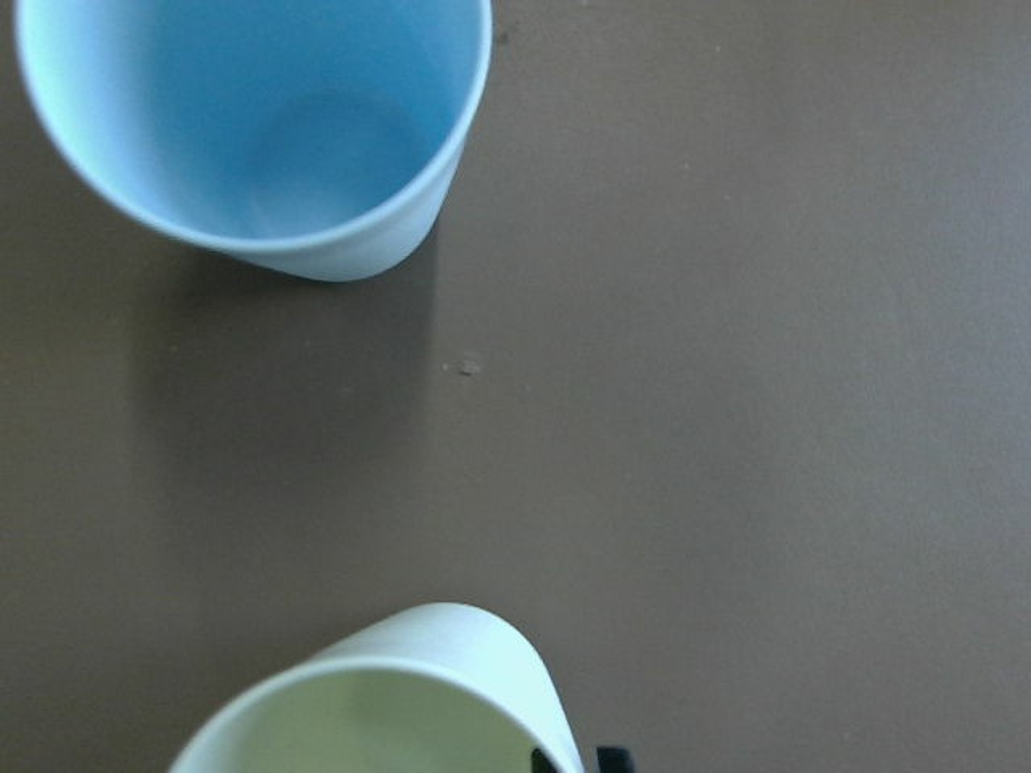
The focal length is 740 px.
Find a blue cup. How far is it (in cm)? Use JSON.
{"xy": [284, 136], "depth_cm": 20.2}
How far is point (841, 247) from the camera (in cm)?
21.5
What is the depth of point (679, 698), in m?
0.205
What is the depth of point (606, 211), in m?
0.210
